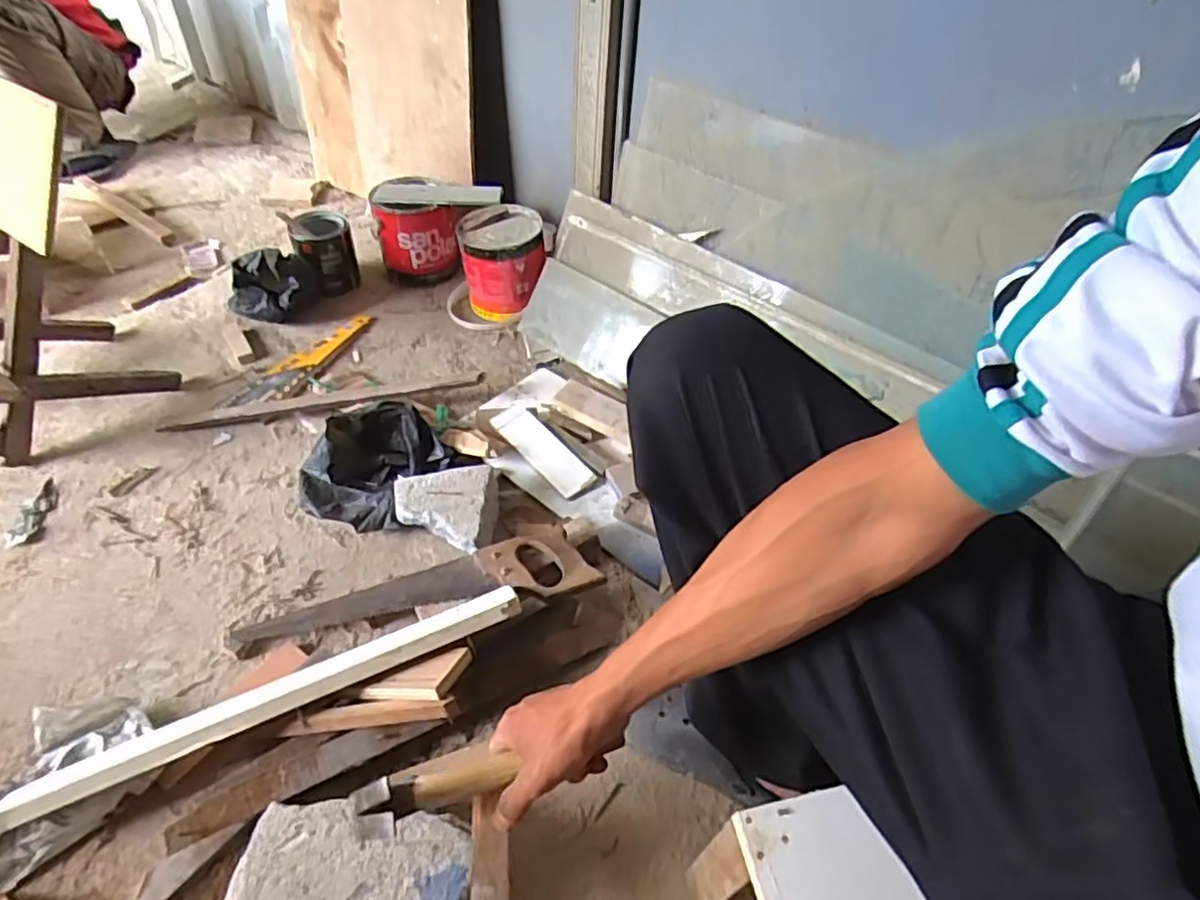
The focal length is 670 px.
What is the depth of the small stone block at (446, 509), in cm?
87.9
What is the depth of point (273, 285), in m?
1.13
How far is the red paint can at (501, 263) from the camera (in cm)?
123.3
